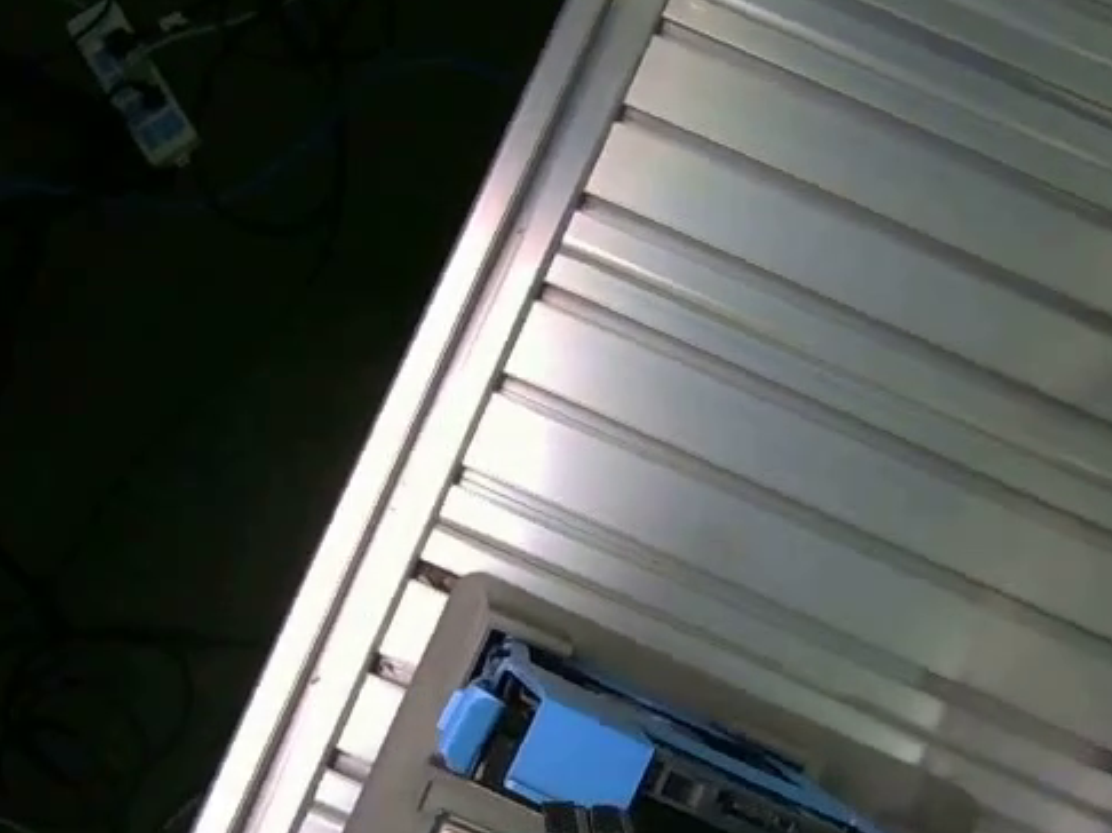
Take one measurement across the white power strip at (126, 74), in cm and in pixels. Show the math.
Actual span ~ 23.5 cm
Edge pixels: (87, 9), (181, 163)
Span in pixels = sqrt((181 - 87)**2 + (163 - 9)**2) = 180 px
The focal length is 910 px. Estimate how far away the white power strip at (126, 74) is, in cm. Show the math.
Distance = focal length * actual span / span in pixels = 910 * 23.5 / 180 = 118.8 cm
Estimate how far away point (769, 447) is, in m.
0.354
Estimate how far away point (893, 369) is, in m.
0.356
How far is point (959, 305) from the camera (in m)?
0.357
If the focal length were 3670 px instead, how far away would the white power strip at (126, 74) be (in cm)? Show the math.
Distance = focal length * actual span / span in pixels = 3670 * 23.5 / 180 = 479.1 cm
